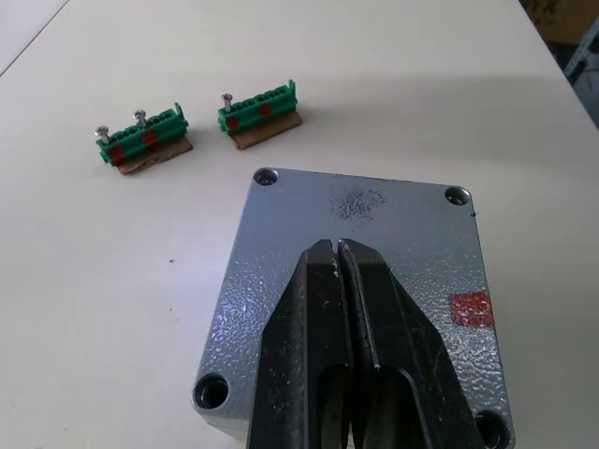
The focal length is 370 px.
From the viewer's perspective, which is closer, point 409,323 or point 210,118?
point 409,323

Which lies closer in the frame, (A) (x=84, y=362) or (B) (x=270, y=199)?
(B) (x=270, y=199)

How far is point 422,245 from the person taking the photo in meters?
0.11

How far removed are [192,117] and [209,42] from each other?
8.1 centimetres

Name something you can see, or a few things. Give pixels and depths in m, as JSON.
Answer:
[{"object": "lid", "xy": [365, 225], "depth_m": 0.114}]

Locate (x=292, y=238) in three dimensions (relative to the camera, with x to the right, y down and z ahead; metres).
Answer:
(-0.002, 0.004, 0.110)

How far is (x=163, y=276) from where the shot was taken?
16.5 cm

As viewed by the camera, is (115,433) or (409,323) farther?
(115,433)

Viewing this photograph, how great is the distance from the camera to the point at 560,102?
236 millimetres

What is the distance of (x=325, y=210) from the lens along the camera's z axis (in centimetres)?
11.7

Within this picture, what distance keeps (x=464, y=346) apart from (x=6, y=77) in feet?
1.05

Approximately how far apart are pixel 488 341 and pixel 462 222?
0.04 meters

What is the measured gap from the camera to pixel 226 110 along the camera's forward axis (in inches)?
8.12

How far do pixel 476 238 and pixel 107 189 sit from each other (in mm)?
179

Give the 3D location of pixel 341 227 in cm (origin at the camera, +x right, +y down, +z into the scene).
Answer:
(1.2, 0.1, 11.2)

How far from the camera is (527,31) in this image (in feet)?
0.93

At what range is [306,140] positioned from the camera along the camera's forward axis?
21.6 centimetres

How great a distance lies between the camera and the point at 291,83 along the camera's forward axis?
217mm
